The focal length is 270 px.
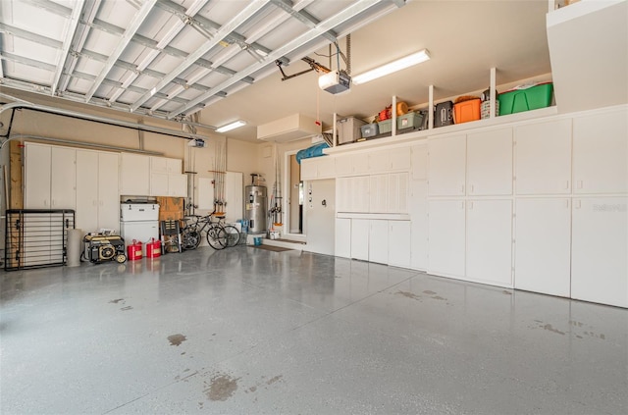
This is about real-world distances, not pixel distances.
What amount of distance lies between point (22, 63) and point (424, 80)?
5751 millimetres

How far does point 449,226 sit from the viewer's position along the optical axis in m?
4.70

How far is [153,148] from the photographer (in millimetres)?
7043

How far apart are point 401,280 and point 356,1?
3883 millimetres

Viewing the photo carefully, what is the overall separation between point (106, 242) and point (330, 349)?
5537mm

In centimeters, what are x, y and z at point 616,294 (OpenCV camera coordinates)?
(375, 108, 340)

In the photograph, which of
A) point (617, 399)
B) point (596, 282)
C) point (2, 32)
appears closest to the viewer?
point (617, 399)

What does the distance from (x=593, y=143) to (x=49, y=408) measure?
19.3 ft

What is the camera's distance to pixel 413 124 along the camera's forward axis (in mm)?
5117

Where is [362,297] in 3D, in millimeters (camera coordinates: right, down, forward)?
(655, 1217, 3699)

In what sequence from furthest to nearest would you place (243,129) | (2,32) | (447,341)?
(243,129)
(2,32)
(447,341)

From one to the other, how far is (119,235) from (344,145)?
5.36 metres

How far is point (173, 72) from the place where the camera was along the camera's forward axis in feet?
12.7

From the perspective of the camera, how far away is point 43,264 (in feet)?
17.5

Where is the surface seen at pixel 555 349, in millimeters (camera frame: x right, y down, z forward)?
(2085, 1227, 2365)

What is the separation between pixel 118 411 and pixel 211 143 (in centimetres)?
751

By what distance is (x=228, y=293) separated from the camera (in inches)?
149

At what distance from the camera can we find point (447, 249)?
4719 mm

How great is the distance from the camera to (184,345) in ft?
7.83

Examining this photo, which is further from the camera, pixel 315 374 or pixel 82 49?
pixel 82 49

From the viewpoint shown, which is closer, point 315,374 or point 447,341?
point 315,374

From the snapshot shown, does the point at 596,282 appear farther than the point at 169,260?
No

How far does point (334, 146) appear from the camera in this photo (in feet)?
20.7
